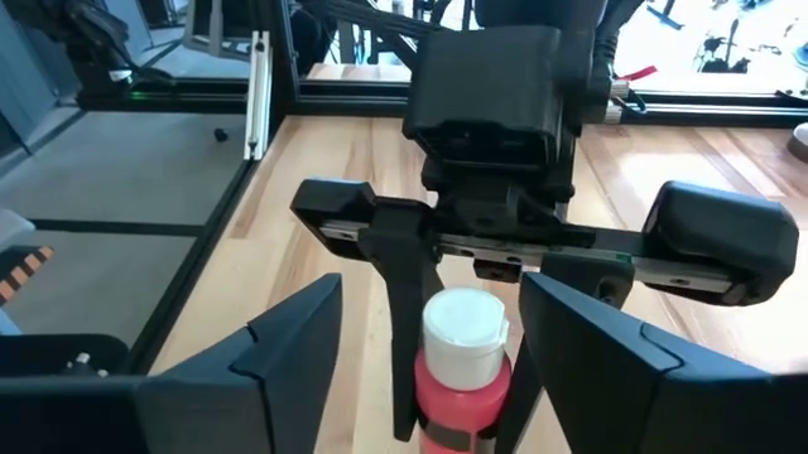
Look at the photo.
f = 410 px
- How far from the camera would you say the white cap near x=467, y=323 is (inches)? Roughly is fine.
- 5 inches
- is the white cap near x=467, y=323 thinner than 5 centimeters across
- Yes
